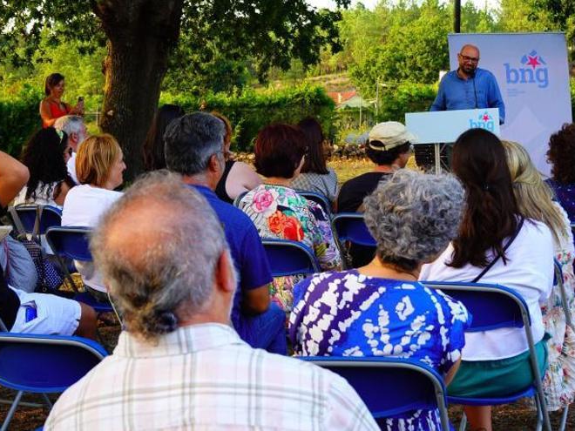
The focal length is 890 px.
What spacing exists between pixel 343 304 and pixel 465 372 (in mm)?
952

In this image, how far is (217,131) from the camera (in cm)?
336

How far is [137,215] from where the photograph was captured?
1.48 meters

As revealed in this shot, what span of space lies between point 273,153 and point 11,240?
1492 mm

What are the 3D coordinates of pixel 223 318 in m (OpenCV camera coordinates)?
(-0.11, 0.18, 1.52)

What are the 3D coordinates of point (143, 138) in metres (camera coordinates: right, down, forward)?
(-1.96, -1.04, 12.04)

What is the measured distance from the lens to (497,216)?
3.28 metres

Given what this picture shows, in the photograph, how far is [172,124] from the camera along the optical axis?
11.1ft

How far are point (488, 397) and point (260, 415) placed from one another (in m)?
2.00

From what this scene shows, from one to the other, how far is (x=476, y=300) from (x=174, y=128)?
4.19 feet

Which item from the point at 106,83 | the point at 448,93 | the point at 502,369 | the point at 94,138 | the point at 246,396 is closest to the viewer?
the point at 246,396

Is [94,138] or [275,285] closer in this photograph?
[275,285]

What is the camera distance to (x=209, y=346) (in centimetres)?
145

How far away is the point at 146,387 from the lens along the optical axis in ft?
4.73

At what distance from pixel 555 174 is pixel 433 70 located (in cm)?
6238

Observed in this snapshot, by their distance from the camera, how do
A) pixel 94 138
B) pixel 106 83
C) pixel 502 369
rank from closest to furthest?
pixel 502 369, pixel 94 138, pixel 106 83

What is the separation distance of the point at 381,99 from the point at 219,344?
27.4 meters

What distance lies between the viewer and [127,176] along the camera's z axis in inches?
480

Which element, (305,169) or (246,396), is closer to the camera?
(246,396)

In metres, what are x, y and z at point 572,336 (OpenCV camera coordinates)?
(1.22, 0.52, 3.81)

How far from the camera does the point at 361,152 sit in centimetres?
2441

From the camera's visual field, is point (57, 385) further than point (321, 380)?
Yes

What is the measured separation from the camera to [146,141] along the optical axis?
5.05 metres
